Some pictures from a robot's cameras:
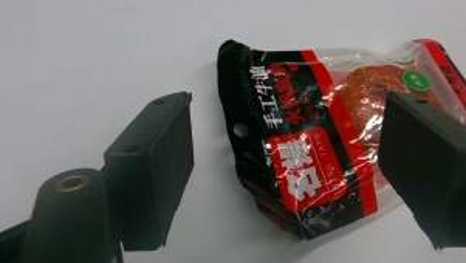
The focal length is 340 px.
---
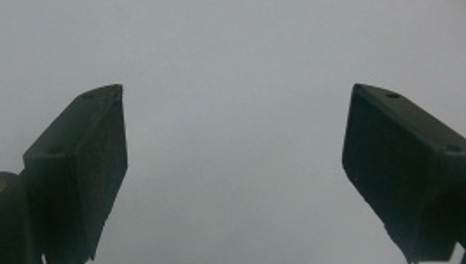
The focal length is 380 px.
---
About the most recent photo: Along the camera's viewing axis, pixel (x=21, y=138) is 200 millimetres out.
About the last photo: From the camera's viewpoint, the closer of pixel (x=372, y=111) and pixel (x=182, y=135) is pixel (x=372, y=111).
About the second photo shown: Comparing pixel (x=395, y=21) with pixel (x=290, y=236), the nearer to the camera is pixel (x=290, y=236).
